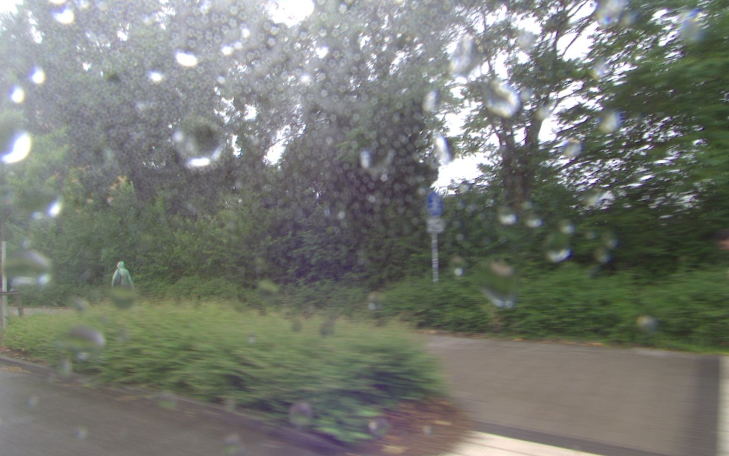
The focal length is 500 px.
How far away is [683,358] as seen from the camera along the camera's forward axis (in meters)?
8.09

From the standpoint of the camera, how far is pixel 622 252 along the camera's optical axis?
10.5m

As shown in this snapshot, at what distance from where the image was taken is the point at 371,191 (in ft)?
53.1

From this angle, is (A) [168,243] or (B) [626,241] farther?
(A) [168,243]

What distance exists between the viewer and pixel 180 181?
2933 centimetres

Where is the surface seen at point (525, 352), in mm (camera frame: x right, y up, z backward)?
(2679, -2012, -8606)

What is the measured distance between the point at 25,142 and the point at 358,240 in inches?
338

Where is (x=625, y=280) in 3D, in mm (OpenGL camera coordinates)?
(4864, -967, -9925)

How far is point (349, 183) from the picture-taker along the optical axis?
16601mm

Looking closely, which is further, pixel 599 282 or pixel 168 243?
pixel 168 243

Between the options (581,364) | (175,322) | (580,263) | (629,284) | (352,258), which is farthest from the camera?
(352,258)

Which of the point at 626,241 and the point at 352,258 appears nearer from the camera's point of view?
the point at 626,241

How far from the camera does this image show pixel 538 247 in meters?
11.5

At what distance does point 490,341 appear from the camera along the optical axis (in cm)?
980

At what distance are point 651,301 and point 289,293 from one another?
357 inches

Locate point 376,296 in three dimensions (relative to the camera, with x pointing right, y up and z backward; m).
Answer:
(0.31, -1.72, -13.14)

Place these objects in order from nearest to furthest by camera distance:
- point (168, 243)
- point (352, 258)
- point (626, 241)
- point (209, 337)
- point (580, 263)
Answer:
point (209, 337) → point (626, 241) → point (580, 263) → point (352, 258) → point (168, 243)

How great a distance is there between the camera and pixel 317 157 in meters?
13.8

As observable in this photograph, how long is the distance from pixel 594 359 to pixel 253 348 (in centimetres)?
552

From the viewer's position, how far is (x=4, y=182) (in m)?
10.9

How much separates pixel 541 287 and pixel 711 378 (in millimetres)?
3477

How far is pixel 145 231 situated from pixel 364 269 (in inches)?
417

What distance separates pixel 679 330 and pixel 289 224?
9760 mm
